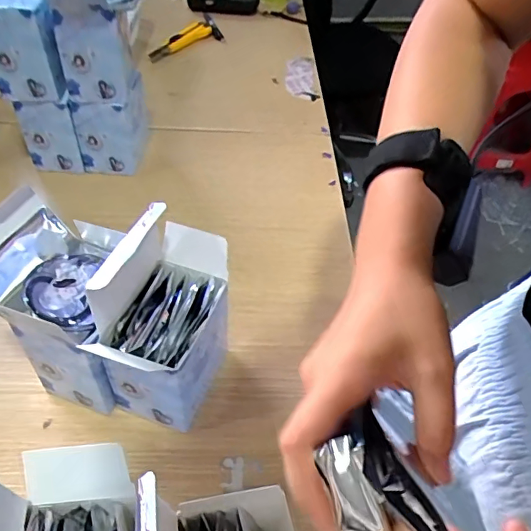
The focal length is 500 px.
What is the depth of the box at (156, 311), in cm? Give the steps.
Edge pixels: (159, 201), (159, 423)
Actual span ≈ 18.2 cm
Span in the image = 423 - 201 = 222 px
Distance = focal length × actual span / span in the image = 500 × 18.2 / 222 = 41.0 cm
